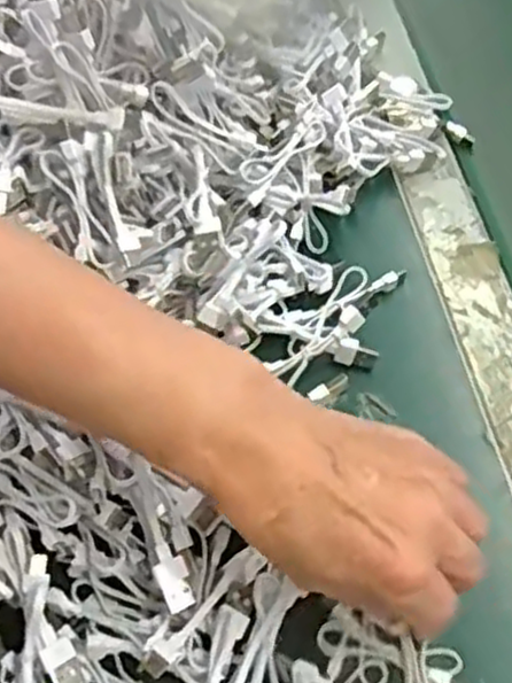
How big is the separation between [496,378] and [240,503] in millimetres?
190

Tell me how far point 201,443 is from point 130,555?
104mm

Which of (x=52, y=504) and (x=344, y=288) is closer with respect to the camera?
(x=52, y=504)

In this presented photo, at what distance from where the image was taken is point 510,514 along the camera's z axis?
391mm

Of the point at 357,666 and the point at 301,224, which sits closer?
the point at 357,666

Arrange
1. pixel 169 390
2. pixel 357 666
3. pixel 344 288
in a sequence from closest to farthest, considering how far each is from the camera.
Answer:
pixel 169 390 < pixel 357 666 < pixel 344 288

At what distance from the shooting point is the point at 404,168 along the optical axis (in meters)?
0.48

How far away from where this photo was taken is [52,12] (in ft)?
1.28

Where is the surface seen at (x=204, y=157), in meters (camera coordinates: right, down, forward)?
(-0.027, -0.100, 0.443)

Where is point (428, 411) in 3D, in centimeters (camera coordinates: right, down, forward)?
(9.0, 3.6, 42.1)

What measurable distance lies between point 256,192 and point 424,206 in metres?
0.11

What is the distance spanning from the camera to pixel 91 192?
412 mm

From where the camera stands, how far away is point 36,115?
41.3 cm

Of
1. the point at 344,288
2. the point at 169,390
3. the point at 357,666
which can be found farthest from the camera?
the point at 344,288

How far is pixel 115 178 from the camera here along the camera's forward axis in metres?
0.40

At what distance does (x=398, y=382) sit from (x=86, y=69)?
8.88 inches

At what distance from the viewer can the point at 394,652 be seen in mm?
367

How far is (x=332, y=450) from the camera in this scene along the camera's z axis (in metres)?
0.31

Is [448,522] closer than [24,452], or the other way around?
[448,522]

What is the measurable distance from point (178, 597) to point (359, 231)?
22.5cm

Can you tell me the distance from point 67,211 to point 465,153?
253 millimetres

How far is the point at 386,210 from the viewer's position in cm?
47.9

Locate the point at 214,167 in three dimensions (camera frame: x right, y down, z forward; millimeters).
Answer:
(-23, -97, 451)
